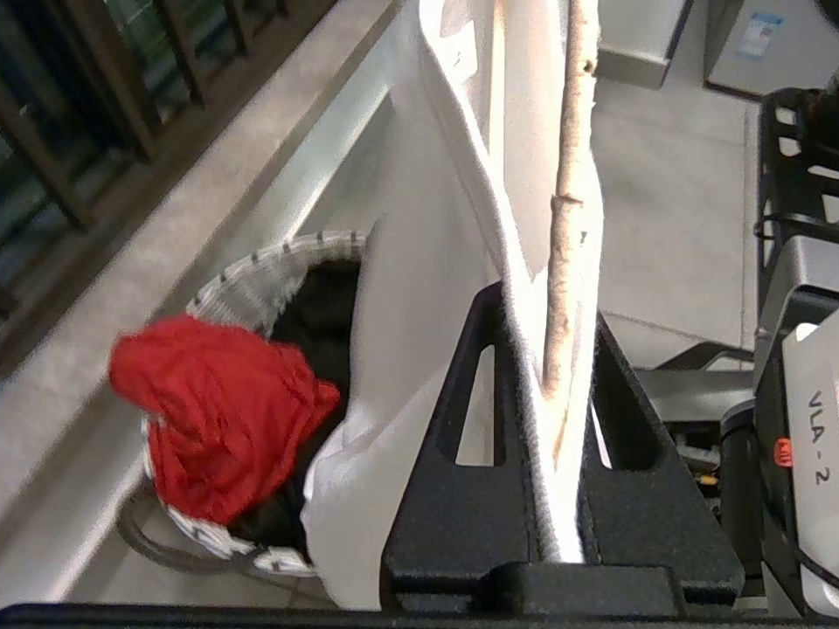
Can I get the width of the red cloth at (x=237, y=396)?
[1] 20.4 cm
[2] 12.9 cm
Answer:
[1] 20.4 cm
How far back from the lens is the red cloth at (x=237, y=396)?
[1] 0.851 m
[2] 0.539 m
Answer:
[2] 0.539 m
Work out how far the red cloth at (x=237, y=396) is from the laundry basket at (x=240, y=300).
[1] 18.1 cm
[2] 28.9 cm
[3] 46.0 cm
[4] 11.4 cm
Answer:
[1] 18.1 cm
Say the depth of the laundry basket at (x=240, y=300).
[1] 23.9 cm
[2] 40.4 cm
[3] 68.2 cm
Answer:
[3] 68.2 cm
